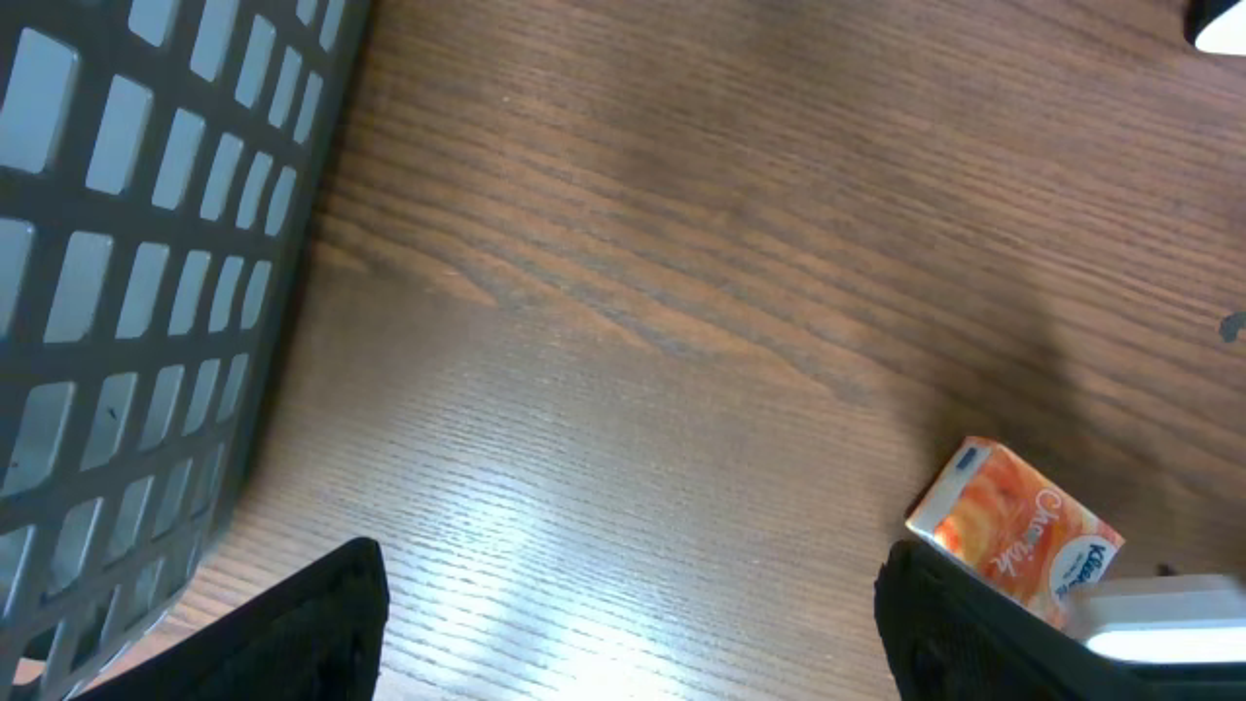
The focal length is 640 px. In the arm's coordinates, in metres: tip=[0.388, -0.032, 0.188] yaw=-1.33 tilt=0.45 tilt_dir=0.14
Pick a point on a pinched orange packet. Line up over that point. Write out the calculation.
Pinched orange packet: pixel (997, 516)
Going straight down, the gripper lands at: (605, 421)
Offset right in the image ≈ 0.168 m
Offset up in the image ≈ -0.037 m
Image right, in the arm's axes = (cos(yaw), sin(yaw)) = (cos(-1.33), sin(-1.33)) = (0.238, -0.971)
Image up, in the arm's axes = (-sin(yaw), cos(yaw)) = (0.971, 0.238)
Move = offset right × image right + offset up × image up = 0.168 × (0.238, -0.971) + (-0.037) × (0.971, 0.238) = (0.004, -0.172) m
New position = tip + move = (0.388, -0.032) + (0.004, -0.172) = (0.392, -0.204) m
Length of the move = √(0.004² + (-0.172)²) = 0.172 m
Lined up to begin with (within 0.02 m)? 0.172 ≥ 0.02, so no
